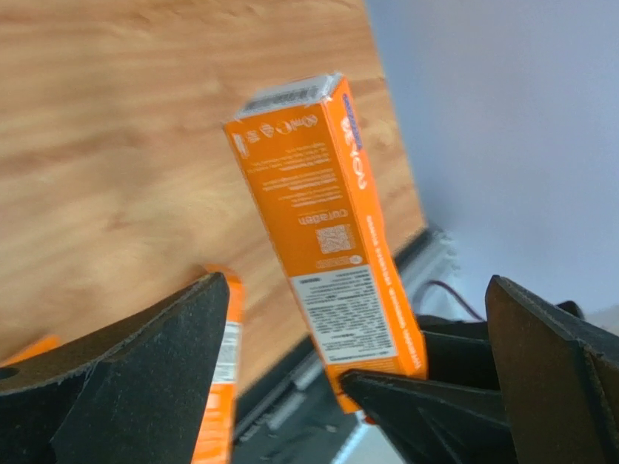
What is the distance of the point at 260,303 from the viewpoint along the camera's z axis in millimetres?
519

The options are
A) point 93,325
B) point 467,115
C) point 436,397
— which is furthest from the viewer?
point 467,115

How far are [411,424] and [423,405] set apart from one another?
0.046 feet

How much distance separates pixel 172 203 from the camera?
1.478ft

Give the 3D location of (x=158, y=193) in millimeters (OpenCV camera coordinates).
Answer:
(-132, -34, 441)

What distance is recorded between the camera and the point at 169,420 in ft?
0.35

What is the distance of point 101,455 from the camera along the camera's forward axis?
79 millimetres

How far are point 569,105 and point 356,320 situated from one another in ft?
1.99

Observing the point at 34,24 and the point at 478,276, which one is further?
the point at 478,276

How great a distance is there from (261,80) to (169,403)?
0.49 metres

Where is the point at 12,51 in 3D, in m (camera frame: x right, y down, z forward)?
(-0.212, -0.130, 0.364)

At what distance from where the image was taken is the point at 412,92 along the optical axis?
0.77m

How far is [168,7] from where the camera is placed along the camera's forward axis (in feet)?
1.53

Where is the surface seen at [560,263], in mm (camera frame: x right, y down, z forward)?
(419, 52, 760)

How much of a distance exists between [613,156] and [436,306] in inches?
14.02

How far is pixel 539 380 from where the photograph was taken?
102mm

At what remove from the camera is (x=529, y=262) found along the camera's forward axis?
0.79 metres

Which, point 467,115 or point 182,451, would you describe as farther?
point 467,115

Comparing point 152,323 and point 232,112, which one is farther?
point 232,112

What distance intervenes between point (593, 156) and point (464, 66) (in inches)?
9.19

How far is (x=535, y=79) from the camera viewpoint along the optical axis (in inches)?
26.08

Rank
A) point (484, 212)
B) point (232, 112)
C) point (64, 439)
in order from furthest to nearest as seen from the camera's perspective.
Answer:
1. point (484, 212)
2. point (232, 112)
3. point (64, 439)

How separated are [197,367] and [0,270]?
0.939 ft
